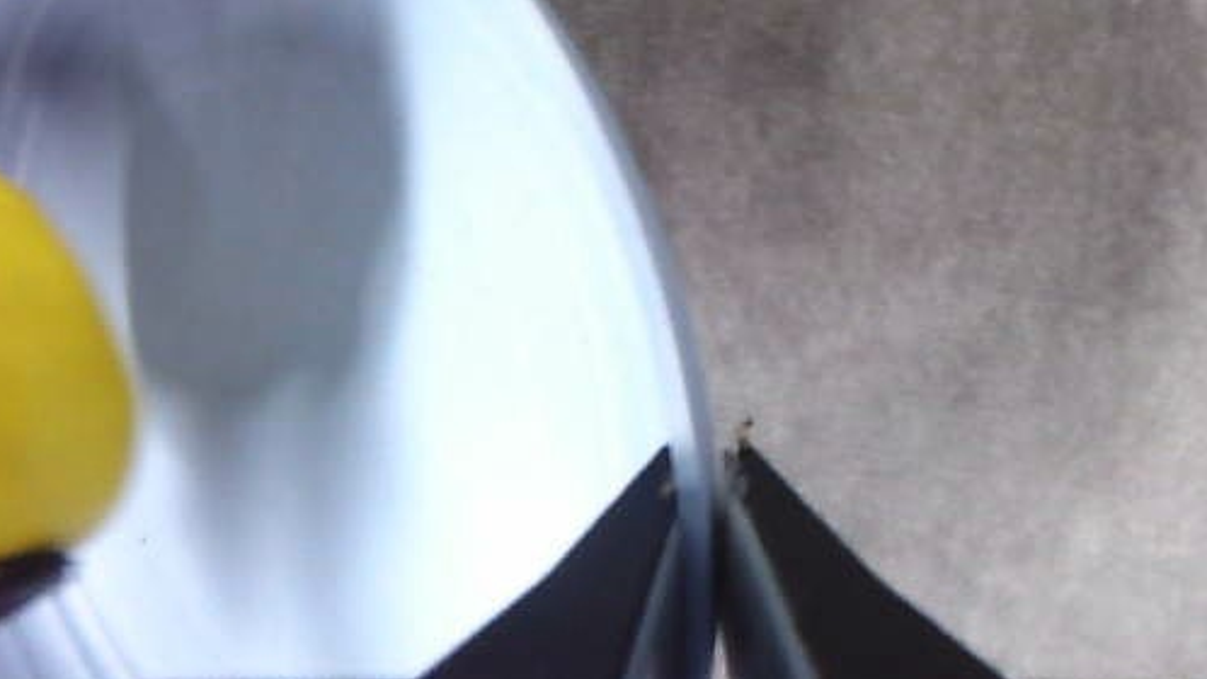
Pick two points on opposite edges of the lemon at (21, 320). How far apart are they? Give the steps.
True size: about 5.9 cm
Edge pixels: (21, 192), (21, 551)
Size in the image = 551 - 192 = 359 px
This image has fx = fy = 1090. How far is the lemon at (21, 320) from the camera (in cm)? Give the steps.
Depth = focal length * true size / size in the image = 1090 * 5.9 / 359 = 17.9 cm
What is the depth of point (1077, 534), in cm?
20.9
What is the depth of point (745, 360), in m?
0.242
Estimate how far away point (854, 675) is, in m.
0.081
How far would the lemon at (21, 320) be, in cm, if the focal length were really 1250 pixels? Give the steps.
Depth = focal length * true size / size in the image = 1250 * 5.9 / 359 = 20.5 cm
